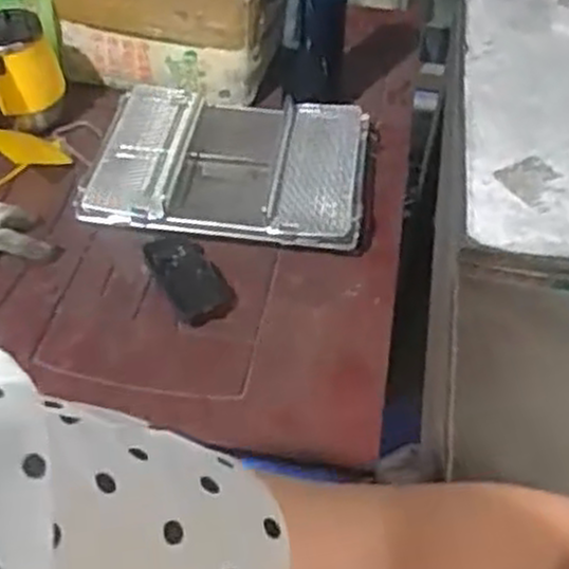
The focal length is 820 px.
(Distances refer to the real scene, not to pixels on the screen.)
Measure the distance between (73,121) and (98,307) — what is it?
29.6cm

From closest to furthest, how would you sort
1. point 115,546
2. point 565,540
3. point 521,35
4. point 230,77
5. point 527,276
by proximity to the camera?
point 115,546
point 565,540
point 527,276
point 521,35
point 230,77

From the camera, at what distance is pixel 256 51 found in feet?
3.37

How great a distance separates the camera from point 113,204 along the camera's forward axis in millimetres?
901

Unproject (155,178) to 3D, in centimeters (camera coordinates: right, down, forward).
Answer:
(-14.8, -12.3, 93.9)

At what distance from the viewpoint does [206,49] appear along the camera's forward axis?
1031mm

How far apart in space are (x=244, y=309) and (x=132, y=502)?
23.10 inches

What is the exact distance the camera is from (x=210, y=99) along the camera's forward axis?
1073 millimetres

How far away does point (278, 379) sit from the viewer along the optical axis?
0.82 metres

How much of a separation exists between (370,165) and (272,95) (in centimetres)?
22.0

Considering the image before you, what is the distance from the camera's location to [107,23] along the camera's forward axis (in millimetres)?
1033

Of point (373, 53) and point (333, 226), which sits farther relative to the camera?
point (373, 53)

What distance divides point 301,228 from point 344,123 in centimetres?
20.3

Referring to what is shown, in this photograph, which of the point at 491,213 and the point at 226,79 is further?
the point at 226,79

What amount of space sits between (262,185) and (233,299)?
0.15 meters

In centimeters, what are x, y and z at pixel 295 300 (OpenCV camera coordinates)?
(1.1, 1.5, 86.8)

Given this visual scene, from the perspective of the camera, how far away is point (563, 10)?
775mm

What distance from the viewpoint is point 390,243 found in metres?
0.93

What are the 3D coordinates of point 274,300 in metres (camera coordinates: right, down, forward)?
(-0.011, 0.015, 0.871)

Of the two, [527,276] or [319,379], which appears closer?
[527,276]

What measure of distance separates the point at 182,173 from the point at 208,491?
0.68m

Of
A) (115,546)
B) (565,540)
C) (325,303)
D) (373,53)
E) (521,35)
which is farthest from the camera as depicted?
(373,53)

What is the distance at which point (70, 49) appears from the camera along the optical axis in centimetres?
107.9
